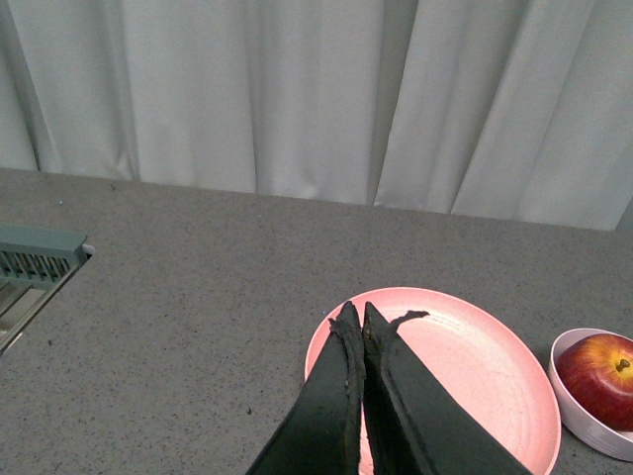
what depth is the spot @ x=583, y=415 at
Measure in mm. approx. 331 mm
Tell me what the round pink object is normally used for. serving food
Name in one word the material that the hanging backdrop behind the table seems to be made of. fabric
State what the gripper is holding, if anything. nothing
Depth of the plate @ x=476, y=366 from the viewer? Measure in mm. approx. 398 mm
